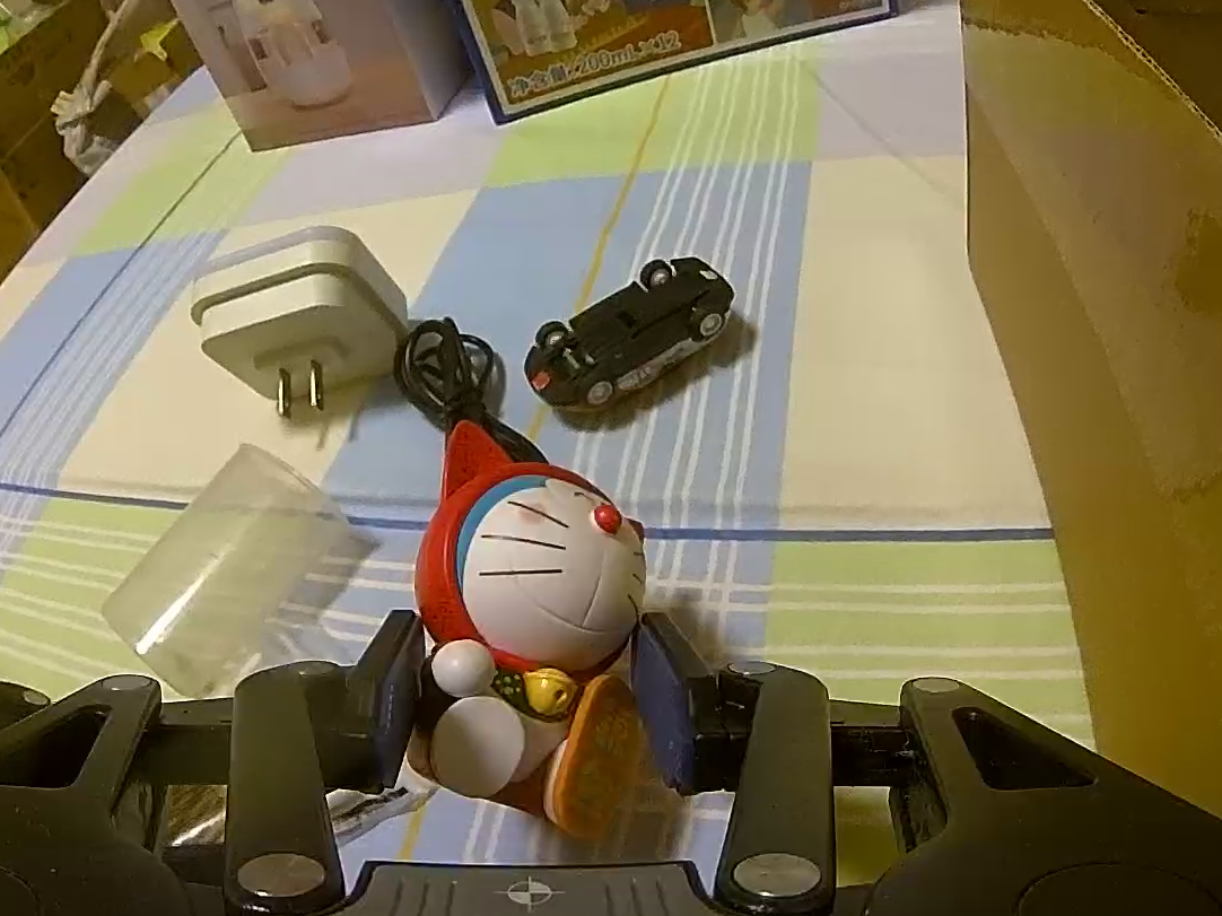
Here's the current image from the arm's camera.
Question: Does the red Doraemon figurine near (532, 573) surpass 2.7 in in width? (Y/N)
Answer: N

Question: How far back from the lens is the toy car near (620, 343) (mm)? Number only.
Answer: 247

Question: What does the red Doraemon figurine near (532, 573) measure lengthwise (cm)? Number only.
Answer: 5.7

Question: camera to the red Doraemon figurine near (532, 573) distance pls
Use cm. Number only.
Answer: 13.0

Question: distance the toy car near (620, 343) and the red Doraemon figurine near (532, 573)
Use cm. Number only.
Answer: 12.8

